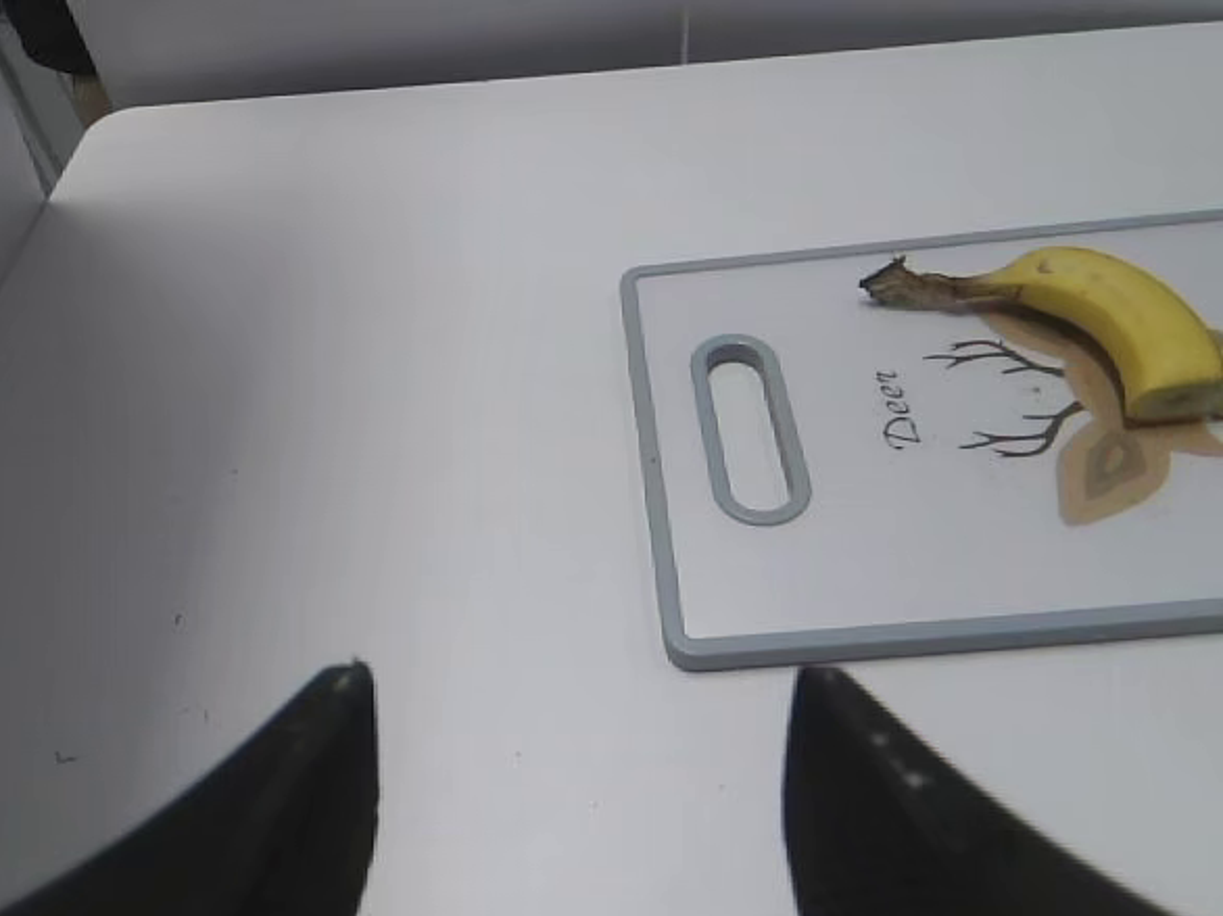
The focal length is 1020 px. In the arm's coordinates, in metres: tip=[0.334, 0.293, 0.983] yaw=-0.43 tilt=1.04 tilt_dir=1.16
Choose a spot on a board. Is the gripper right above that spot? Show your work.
Board: at (829, 608)
Where the gripper would land: below the picture
Error right in the picture: about 0.092 m
Error up in the picture: about 0.151 m
Picture right, in the arm's axes = (cos(yaw), sin(yaw)) = (cos(-0.43), sin(-0.43)) = (0.909, -0.417)
Picture up, in the arm's axes = (-sin(yaw), cos(yaw)) = (0.417, 0.909)
Move = error right * picture right + error up * picture up = 0.092 * (0.909, -0.417) + 0.151 * (0.417, 0.909) = (0.147, 0.099) m
New position = tip + move = (0.334, 0.293) + (0.147, 0.099) = (0.481, 0.392) m
Length of the move = sqrt(0.147^2 + 0.099^2) = 0.177 m
Lined up (within 0.02 m)? 0.177 >= 0.02, so no
